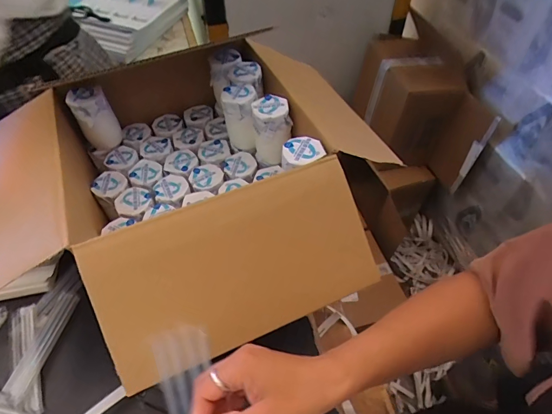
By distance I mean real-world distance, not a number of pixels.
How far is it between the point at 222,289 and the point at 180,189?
0.21 meters

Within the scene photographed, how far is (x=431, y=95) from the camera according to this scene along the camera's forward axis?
116.3 cm

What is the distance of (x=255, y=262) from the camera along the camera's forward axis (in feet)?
1.38

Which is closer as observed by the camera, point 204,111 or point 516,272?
point 516,272

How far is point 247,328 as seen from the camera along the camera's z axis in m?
0.41

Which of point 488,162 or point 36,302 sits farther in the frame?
point 488,162

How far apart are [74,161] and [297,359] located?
0.43 m

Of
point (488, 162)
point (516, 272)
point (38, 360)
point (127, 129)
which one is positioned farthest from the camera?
point (488, 162)

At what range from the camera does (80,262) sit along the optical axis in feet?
1.23

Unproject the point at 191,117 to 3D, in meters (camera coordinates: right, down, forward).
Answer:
(-0.153, -0.162, 0.665)

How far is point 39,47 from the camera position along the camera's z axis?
680 mm

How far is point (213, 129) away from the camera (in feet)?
2.10

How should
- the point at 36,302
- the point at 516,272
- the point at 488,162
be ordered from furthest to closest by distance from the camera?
the point at 488,162, the point at 36,302, the point at 516,272

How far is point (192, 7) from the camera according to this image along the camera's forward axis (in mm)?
1328

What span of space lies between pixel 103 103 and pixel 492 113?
109.9 cm

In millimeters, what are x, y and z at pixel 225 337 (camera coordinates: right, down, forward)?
(-56, 145, 408)

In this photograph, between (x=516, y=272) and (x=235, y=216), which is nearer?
(x=516, y=272)

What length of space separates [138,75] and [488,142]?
1022 millimetres

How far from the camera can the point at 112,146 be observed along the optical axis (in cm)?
61.4

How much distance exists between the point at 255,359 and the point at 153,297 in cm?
14.4

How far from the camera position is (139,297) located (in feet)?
1.27

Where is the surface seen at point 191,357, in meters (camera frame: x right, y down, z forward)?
(-0.089, 0.159, 0.387)

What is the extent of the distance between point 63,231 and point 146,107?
32.9 cm
